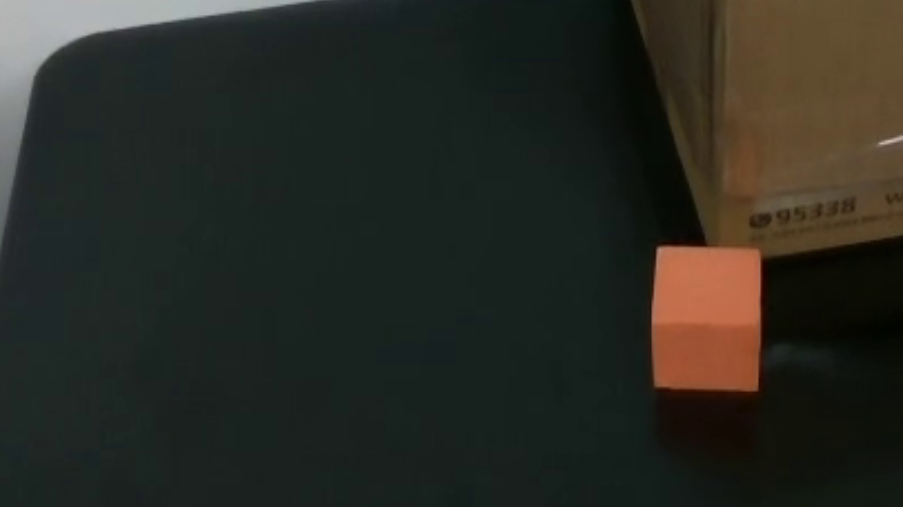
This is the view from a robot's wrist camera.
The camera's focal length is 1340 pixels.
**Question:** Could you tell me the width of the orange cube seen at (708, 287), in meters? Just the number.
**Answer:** 0.036

